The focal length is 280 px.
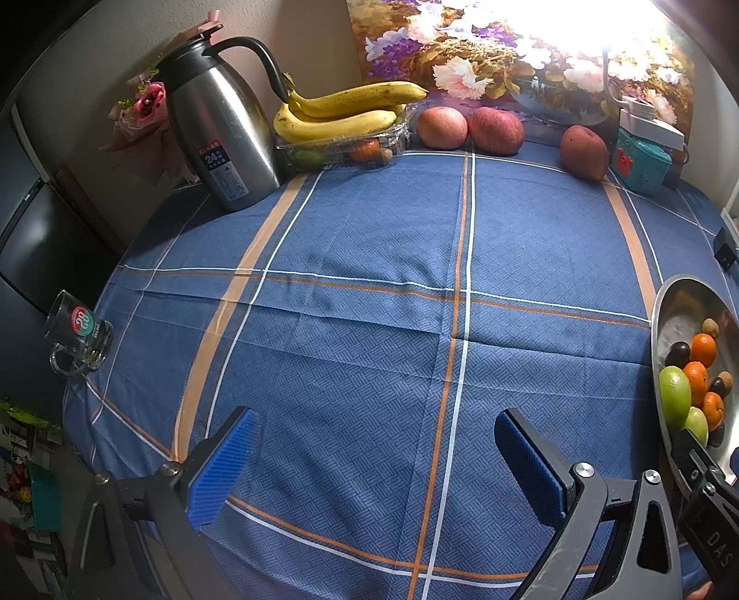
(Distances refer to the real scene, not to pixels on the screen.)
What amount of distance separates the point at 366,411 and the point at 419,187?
0.25 meters

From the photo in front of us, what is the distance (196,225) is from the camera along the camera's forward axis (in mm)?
361

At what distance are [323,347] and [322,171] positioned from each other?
10.47 inches

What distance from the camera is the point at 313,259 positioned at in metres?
0.27

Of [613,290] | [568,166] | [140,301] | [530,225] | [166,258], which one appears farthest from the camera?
[166,258]

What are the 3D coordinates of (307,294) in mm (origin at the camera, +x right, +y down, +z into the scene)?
(-59, -28, 250)

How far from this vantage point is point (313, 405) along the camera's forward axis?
20.1cm

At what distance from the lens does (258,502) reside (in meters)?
0.17

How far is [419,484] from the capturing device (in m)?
0.16

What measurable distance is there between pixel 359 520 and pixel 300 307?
0.587 feet

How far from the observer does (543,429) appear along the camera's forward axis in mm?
161

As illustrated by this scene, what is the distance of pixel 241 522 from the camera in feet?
0.53

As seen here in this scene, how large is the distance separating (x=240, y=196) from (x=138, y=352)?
0.814ft

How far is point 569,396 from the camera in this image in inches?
6.55

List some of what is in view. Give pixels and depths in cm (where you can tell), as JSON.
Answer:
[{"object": "bowl", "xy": [670, 305]}, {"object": "steel thermos jug", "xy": [217, 125], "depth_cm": 24.3}, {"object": "glass mug", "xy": [79, 333]}]

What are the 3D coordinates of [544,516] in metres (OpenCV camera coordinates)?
(0.053, 0.060, 0.061)

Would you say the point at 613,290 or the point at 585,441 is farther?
the point at 613,290

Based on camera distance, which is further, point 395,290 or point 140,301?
point 140,301
